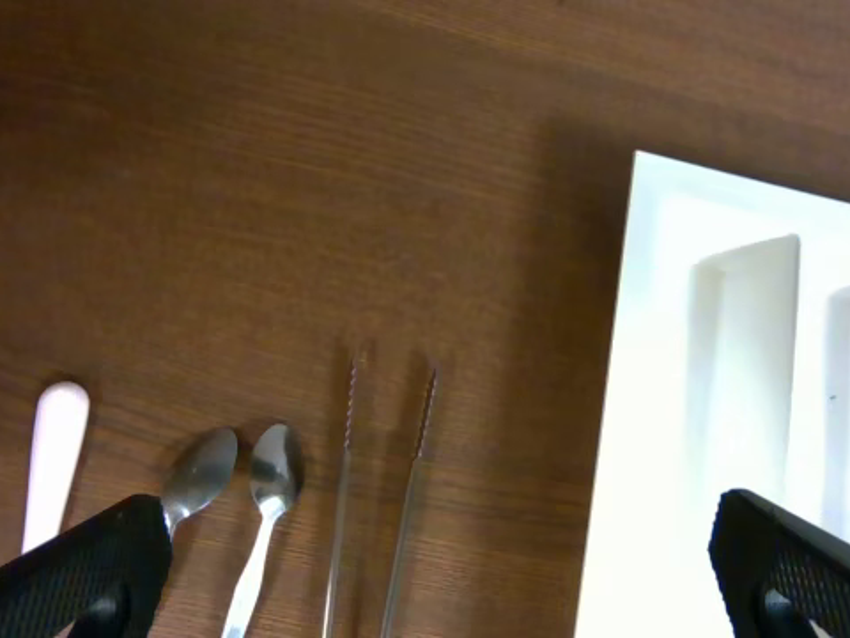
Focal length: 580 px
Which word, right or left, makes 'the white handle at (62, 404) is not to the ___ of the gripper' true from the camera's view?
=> right
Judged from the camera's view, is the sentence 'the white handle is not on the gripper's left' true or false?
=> false
